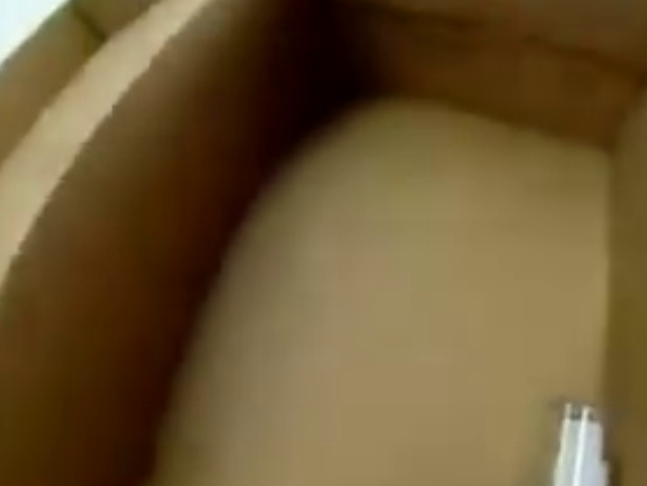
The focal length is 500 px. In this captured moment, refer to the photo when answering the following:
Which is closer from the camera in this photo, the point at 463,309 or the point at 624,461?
the point at 624,461

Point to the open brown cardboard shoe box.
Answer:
(5, 447)

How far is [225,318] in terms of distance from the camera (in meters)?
0.170

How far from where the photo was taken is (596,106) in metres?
0.189

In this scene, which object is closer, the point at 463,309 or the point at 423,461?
the point at 423,461

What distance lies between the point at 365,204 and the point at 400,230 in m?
0.018

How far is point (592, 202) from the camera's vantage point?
187mm

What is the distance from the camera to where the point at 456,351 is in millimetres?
156

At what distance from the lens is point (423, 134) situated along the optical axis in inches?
8.30

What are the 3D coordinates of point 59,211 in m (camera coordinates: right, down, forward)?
(-0.060, -0.009, 0.101)

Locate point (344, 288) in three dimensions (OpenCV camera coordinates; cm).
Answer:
(0.7, 1.6, 17.2)

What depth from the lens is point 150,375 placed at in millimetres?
143

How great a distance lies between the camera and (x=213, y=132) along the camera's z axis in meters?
0.157

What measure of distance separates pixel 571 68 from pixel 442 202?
0.080 m

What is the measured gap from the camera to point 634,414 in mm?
120

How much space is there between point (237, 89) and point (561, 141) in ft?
0.475

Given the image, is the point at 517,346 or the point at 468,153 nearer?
the point at 517,346

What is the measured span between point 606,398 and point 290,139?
0.530 feet
